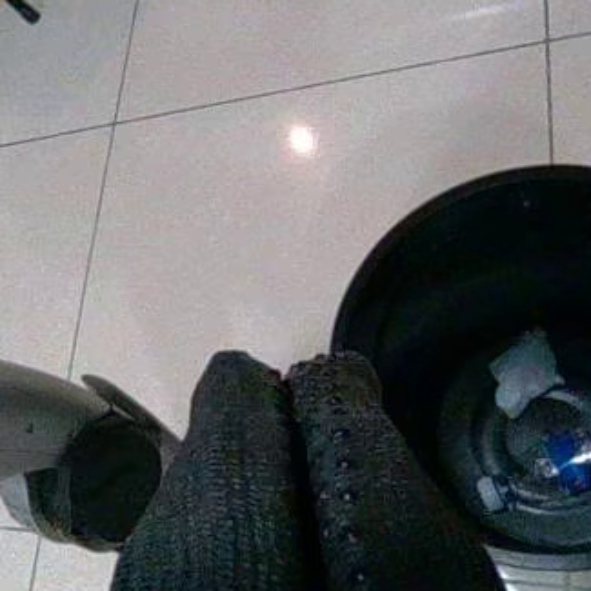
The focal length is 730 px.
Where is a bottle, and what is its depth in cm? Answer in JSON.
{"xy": [579, 462], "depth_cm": 60.8}
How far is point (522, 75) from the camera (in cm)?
76.6
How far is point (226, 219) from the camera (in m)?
0.873
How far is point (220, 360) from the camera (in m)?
0.086
